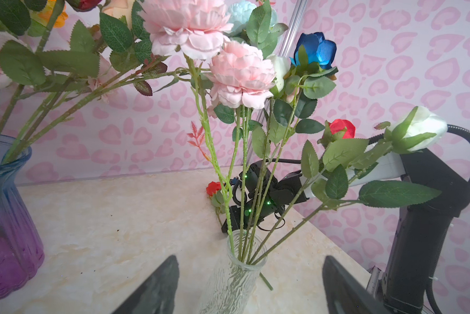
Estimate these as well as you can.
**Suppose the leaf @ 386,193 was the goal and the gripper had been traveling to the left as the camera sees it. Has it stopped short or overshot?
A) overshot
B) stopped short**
A

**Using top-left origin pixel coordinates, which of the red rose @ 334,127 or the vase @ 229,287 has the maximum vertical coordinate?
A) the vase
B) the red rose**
A

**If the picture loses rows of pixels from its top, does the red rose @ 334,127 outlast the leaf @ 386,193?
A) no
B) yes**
A

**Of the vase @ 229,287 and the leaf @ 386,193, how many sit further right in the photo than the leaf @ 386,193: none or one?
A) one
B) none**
B

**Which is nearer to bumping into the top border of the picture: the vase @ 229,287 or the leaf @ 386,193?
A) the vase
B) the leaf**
B

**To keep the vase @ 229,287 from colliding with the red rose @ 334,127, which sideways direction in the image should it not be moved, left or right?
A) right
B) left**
A

